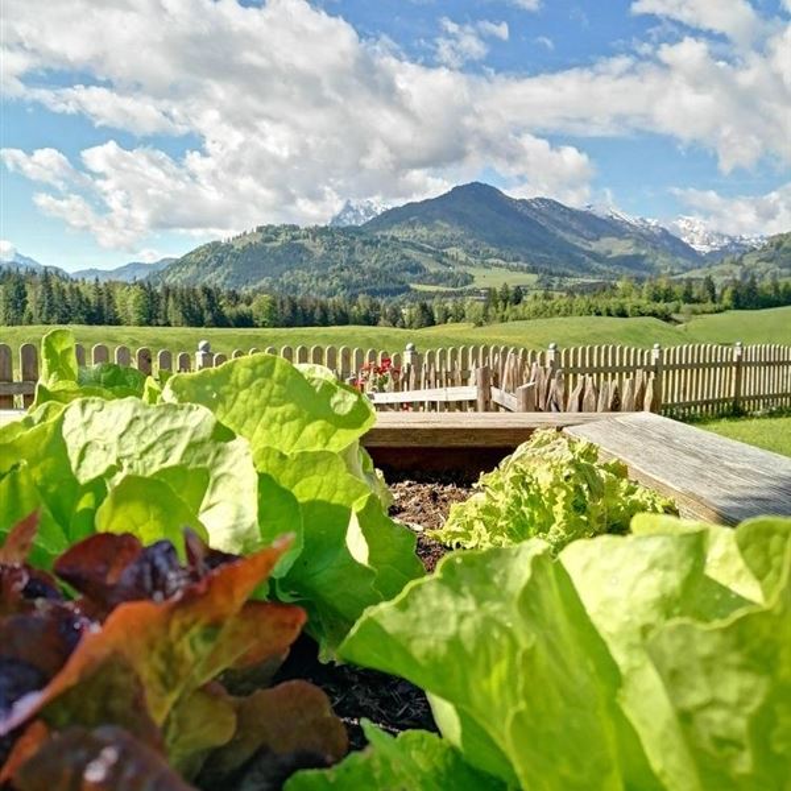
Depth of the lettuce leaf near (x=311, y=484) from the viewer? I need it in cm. 84.6 cm
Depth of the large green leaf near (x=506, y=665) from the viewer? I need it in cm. 66.3 cm
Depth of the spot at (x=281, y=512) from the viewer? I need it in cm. 79.4 cm
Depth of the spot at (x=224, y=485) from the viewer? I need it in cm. 76.5 cm
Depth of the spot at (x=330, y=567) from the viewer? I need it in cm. 84.6 cm
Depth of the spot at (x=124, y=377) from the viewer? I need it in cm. 115.5 cm
